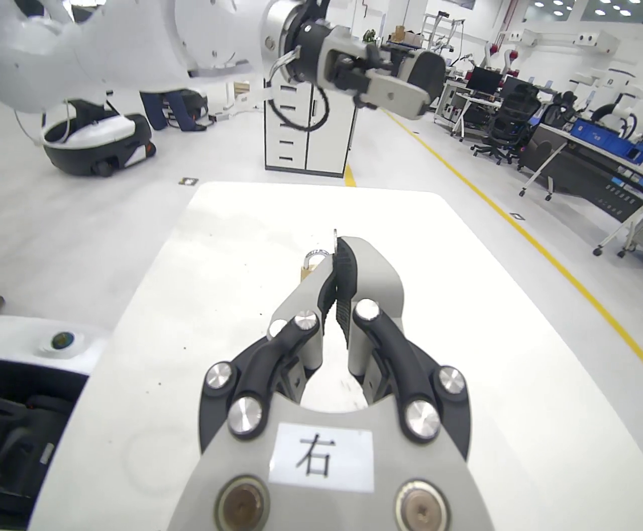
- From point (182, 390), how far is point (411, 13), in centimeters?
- It's about 731.8cm.
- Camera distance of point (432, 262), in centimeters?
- Around 42.0cm.
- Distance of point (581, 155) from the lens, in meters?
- That's 2.255m.
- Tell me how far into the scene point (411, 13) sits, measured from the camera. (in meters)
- The depth is 4.777m.
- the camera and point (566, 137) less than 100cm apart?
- no
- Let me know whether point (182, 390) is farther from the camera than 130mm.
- yes
